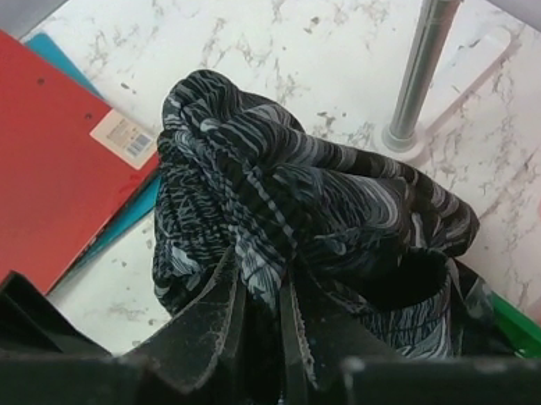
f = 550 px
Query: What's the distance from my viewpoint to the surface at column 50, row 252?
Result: Maybe 57.2 cm.
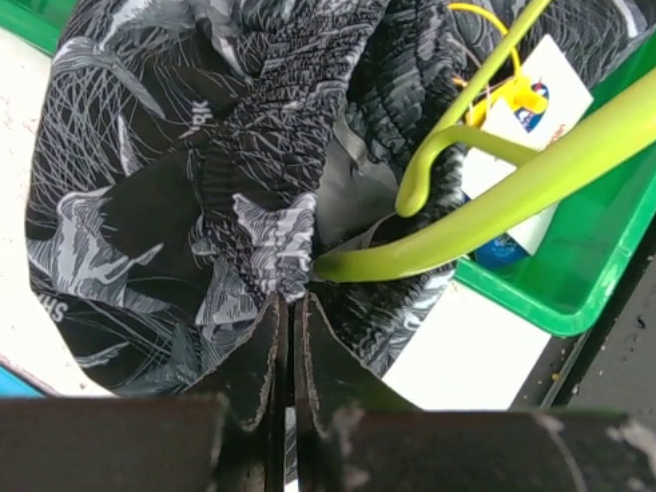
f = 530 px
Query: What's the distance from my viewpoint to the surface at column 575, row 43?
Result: Maybe 26.8 cm.
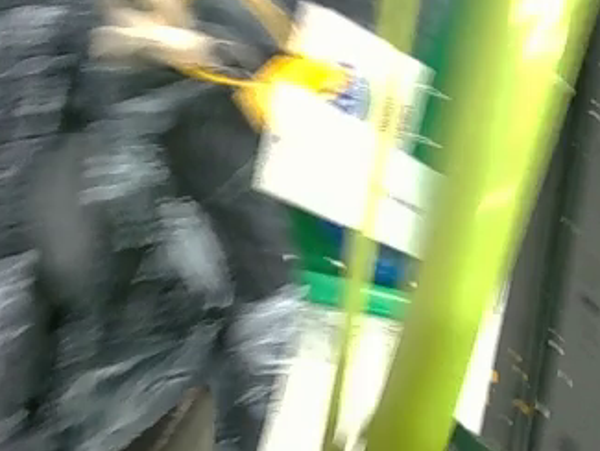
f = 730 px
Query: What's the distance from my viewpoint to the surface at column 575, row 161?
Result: Maybe 37.0 cm.
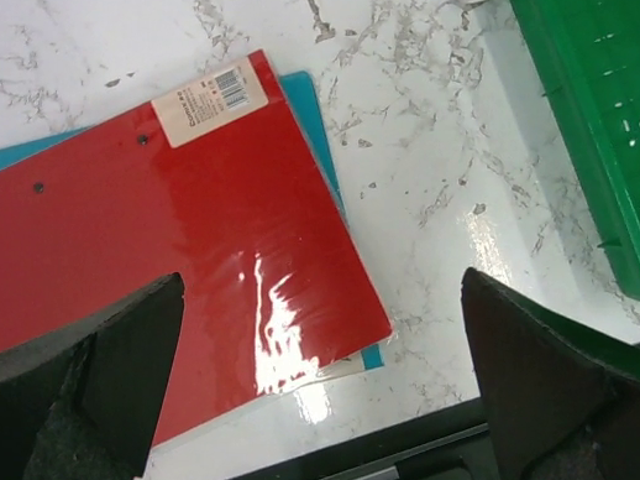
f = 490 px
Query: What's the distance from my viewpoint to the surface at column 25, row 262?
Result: Maybe 36.5 cm.
